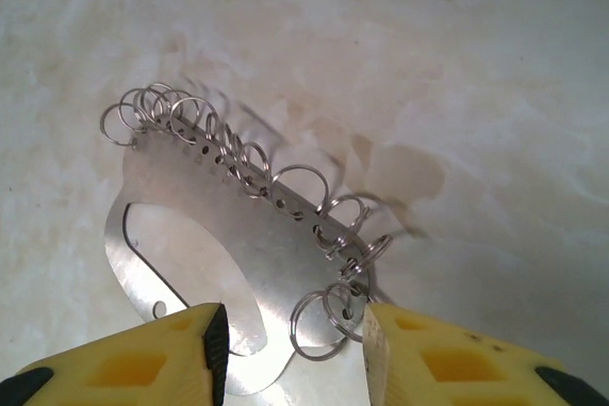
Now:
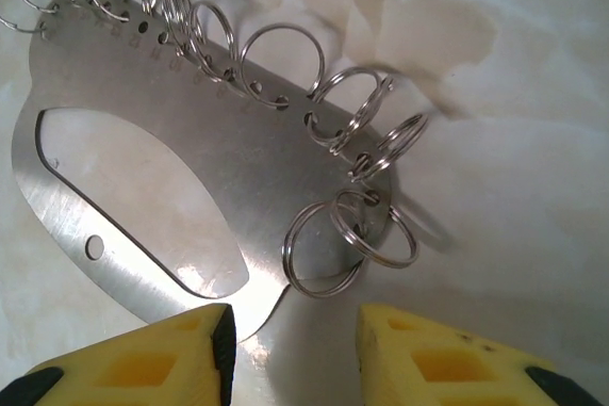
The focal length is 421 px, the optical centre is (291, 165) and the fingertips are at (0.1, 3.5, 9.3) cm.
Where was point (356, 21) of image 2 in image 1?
[352, 160]
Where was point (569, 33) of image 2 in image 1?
[493, 182]
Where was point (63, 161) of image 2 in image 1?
[141, 242]
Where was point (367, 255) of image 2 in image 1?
[348, 335]
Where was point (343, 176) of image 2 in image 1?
[337, 273]
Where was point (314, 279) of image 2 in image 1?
[313, 347]
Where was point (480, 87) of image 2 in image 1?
[434, 216]
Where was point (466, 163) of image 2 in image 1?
[422, 270]
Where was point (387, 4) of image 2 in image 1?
[374, 149]
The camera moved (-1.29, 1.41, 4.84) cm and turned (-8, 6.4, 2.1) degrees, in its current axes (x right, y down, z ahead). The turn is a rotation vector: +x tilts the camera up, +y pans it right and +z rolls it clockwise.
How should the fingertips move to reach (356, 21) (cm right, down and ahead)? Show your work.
In image 1: (352, 160)
Lens distortion: small
With the camera's turn undone = (352, 160) rotated by (8, -6.4, -2.1) degrees = (304, 100)
Shift in y = 100 - 21 = 79 px
Pixels from centre = 100 - 165 = -65 px
Depth = (focal length * move down - pixels from centre * move ahead) / shift = (421 * 1.41 - (-65) * 4.84) / 79 = (593.61 - (-314.6)) / 79 = 908.21 / 79 = 11.5 cm
Right of the camera = (x - centre x) * depth / focal length = (356 - 291) * 11.5 / 421 = 1.8 cm
Down from the camera = (y - centre y) * depth / focal length = (21 - 165) * 11.5 / 421 = -3.9 cm
From the fingertips = (right, down, depth) - fingertips = (1.8, -3.9, 11.5) - (0.1, 3.5, 9.3) = (1.7, -7.4, 2.2) cm
Between the fingers? no
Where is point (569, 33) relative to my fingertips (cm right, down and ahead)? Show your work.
In image 1: (493, 182)
Lens distortion: small
With the camera's turn undone = (493, 182) rotated by (8, -6.4, -2.1) degrees = (438, 117)
Shift in x = 438 - 569 = -131 px
Pixels from centre = 438 - 291 = 147 px
Depth = (focal length * move right - pixels from centre * move ahead) / shift = (421 * (-1.29) - 147 * 4.84) / (-131) = (-543.09 - 711.48) / (-131) = -1254.57 / (-131) = 9.6 cm
Right of the camera = (x - centre x) * depth / focal length = (569 - 291) * 9.6 / 421 = 6.3 cm
Down from the camera = (y - centre y) * depth / focal length = (33 - 165) * 9.6 / 421 = -3.0 cm
From the fingertips = (right, down, depth) - fingertips = (6.3, -3.0, 9.6) - (0.1, 3.5, 9.3) = (6.2, -6.5, 0.3) cm
Between the fingers? no
